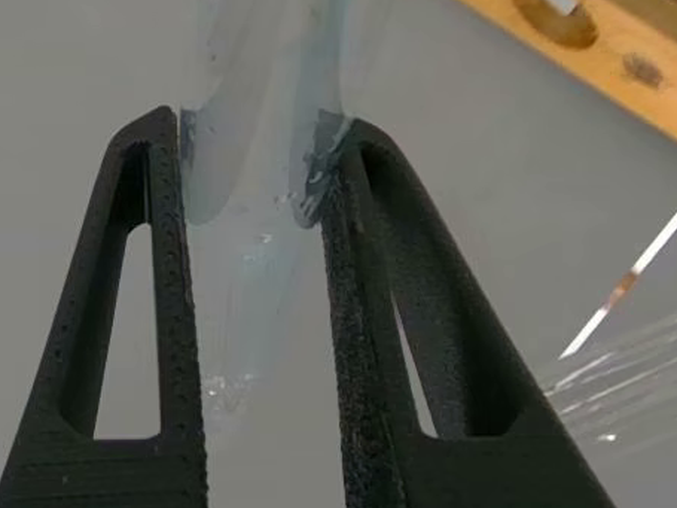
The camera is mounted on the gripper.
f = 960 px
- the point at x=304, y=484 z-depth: 0.415 m
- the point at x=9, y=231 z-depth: 0.443 m
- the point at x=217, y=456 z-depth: 0.419 m
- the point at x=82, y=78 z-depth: 0.455 m
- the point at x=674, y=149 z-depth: 0.434 m
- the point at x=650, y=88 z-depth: 0.222 m
